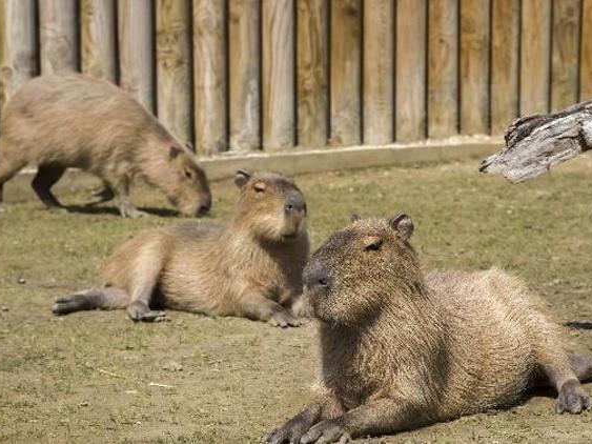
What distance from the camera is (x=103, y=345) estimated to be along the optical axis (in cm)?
1259

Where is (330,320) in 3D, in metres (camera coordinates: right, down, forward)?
(0.11, 0.30, 9.48)

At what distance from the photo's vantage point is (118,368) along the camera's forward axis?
11720 millimetres

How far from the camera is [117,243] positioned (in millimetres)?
17220

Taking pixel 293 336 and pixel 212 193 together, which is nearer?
pixel 293 336

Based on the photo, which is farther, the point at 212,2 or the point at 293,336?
the point at 212,2

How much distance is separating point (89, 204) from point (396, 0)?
9.74 feet

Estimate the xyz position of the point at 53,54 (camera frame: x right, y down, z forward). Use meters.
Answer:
(-1.58, -1.09, 19.99)

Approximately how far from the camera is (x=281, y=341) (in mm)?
12820

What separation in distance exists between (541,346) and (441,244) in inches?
239

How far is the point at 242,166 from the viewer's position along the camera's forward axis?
20.7m

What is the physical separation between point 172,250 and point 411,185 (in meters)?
5.93

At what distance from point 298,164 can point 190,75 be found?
987 mm

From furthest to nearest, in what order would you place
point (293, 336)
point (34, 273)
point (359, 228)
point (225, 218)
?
1. point (225, 218)
2. point (34, 273)
3. point (293, 336)
4. point (359, 228)

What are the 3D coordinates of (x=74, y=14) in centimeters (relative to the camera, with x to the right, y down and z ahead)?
(-144, -135, 1991)

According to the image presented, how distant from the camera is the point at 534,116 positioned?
1121cm

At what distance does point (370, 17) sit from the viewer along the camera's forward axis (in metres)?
21.7

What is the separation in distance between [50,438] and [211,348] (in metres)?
2.78

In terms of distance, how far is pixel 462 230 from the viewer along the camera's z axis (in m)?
17.5

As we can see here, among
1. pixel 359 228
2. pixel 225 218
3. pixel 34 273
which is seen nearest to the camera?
pixel 359 228

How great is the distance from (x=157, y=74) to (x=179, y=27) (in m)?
0.38

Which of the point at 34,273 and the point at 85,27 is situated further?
the point at 85,27

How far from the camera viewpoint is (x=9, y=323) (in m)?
13.4
